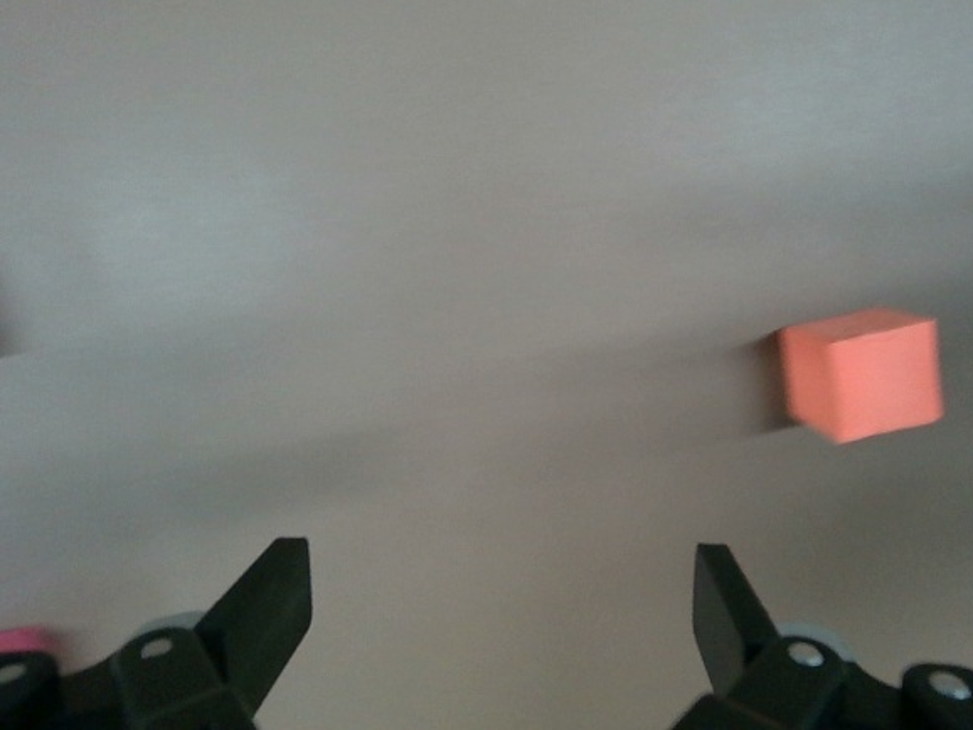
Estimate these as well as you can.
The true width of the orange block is 3.5 inches.
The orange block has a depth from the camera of 14.5 inches.
